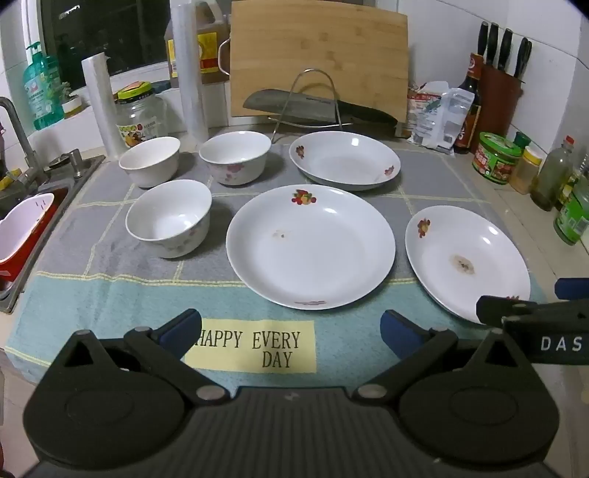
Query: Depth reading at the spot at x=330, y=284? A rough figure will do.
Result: 0.28 m
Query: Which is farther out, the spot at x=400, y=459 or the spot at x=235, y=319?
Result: the spot at x=235, y=319
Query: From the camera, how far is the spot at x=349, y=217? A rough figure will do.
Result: 0.34 m
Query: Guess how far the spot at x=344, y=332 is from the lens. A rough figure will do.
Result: 0.24 m
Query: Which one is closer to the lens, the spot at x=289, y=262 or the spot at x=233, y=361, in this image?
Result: the spot at x=233, y=361
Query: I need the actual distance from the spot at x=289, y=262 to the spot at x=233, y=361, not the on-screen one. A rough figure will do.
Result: 0.12 m
